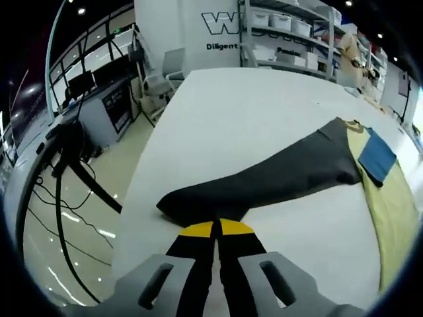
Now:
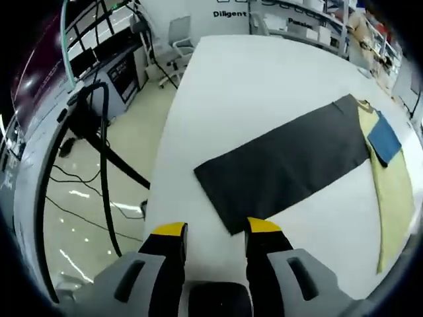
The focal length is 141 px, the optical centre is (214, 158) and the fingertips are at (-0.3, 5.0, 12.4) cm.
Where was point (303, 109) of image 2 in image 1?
[284, 141]
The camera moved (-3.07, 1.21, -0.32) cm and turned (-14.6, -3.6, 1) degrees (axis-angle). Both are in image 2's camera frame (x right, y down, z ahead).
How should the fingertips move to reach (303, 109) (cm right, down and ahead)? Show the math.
In image 1: (284, 141)
Lens distortion: too large to triangulate
Estimated depth ≈ 19.4 cm
Right of the camera ≈ 15.0 cm
Down from the camera ≈ -8.3 cm
Offset = (right, down, depth) - fingertips = (15.0, -8.3, 19.4) - (-0.3, 5.0, 12.4) = (15.3, -13.3, 7.0) cm
Would the fingertips close on that exact spot? no
